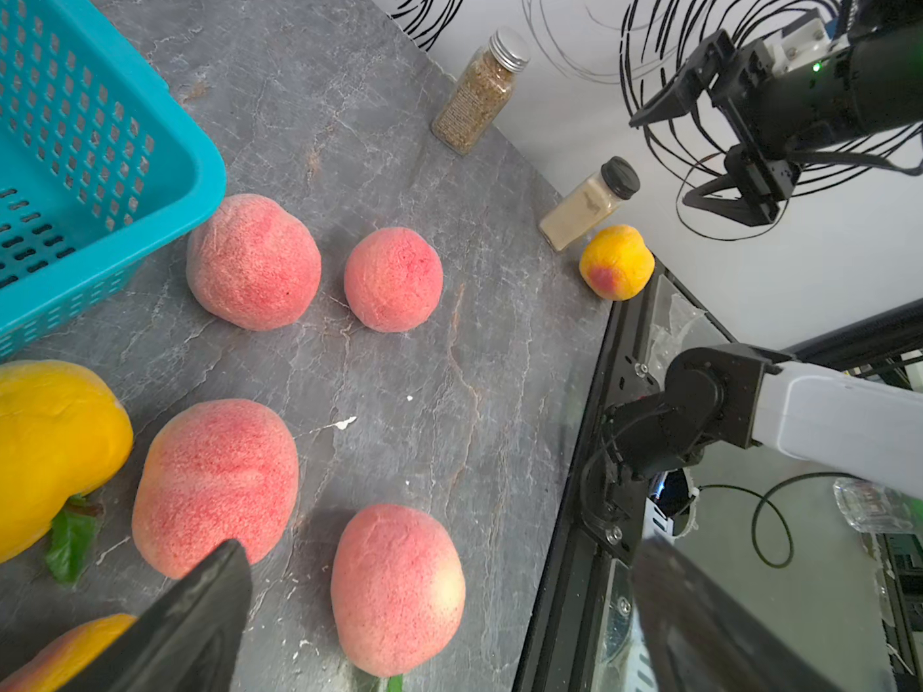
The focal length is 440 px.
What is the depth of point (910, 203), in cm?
48.3
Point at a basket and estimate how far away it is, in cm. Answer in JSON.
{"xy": [13, 162], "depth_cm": 26.1}
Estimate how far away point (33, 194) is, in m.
0.260
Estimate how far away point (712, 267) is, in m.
0.619
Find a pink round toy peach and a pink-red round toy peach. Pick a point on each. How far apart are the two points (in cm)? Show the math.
Pink round toy peach: at (393, 274), depth ~ 29.8 cm
Pink-red round toy peach: at (254, 258), depth ~ 24.9 cm
Offset in the image plane ~ 7.4 cm
Depth offset = 29.8 - 24.9 = 4.9 cm
Straight-line distance = sqrt(offset in the image plane**2 + depth offset**2) = sqrt(7.4**2 + 4.9**2) = 8.9 cm
